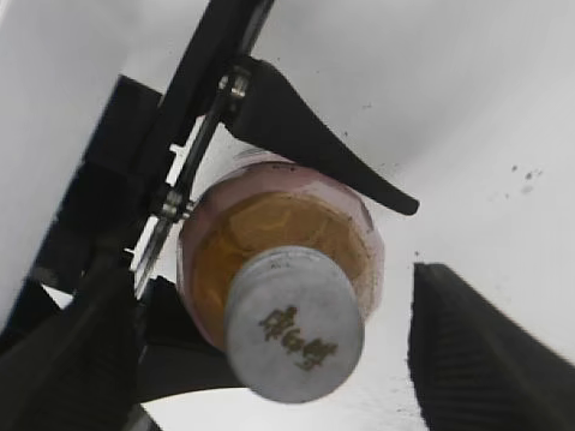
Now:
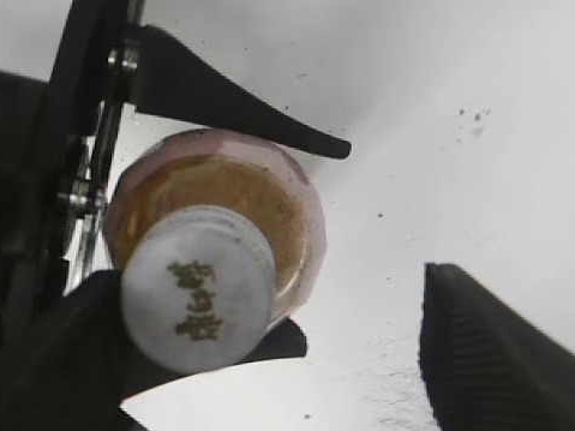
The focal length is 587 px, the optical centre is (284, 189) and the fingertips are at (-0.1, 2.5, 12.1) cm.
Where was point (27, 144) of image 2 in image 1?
[136, 148]
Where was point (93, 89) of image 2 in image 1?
[197, 107]
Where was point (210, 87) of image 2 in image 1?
[306, 128]
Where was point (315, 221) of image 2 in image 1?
[381, 274]
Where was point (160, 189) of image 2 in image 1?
[250, 216]
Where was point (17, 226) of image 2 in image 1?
[117, 225]
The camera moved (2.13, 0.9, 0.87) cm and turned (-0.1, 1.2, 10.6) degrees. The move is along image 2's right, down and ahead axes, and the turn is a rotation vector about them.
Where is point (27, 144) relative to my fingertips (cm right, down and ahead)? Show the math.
Same point in image 1: (136, 148)
Lens distortion: small
Without the rotation = (136, 148) rotated by (0.1, -1.2, -10.6) degrees = (118, 176)
Disparity in x = 118 − 27 = 91 px
Pixels from centre = 118 − 284 = -166 px
Depth = (focal length × move right − pixels from centre × move ahead) ÷ disparity = (587 × 2.13 − (-166) × 0.87) ÷ 91 = (1250.31 − (-144.42)) ÷ 91 = 1394.73 ÷ 91 = 15.3 cm
Right of the camera = (x − centre x) × depth ÷ focal length = (27 − 284) × 15.3 ÷ 587 = -6.7 cm
Down from the camera = (y − centre y) × depth ÷ focal length = (144 − 189) × 15.3 ÷ 587 = -1.2 cm
Offset = (right, down, depth) − fingertips = (-6.7, -1.2, 15.3) − (-0.1, 2.5, 12.1) = (-6.6, -3.7, 3.2) cm
Would the fingertips close on that exact spot? no
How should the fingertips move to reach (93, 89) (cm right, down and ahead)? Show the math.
Same point in image 1: (197, 107)
Lens distortion: small
Without the rotation = (197, 107) rotated by (0.1, -1.2, -10.6) degrees = (171, 124)
Disparity in x = 171 − 93 = 78 px
Pixels from centre = 171 − 284 = -113 px
Depth = (focal length × move right − pixels from centre × move ahead) ÷ disparity = (587 × 2.13 − (-113) × 0.87) ÷ 78 = (1250.31 − (-98.31)) ÷ 78 = 1348.62 ÷ 78 = 17.3 cm
Right of the camera = (x − centre x) × depth ÷ focal length = (93 − 284) × 17.3 ÷ 587 = -5.6 cm
Down from the camera = (y − centre y) × depth ÷ focal length = (89 − 189) × 17.3 ÷ 587 = -2.9 cm
Offset = (right, down, depth) − fingertips = (-5.6, -2.9, 17.3) − (-0.1, 2.5, 12.1) = (-5.5, -5.4, 5.2) cm
Would the fingertips close on that exact spot? no
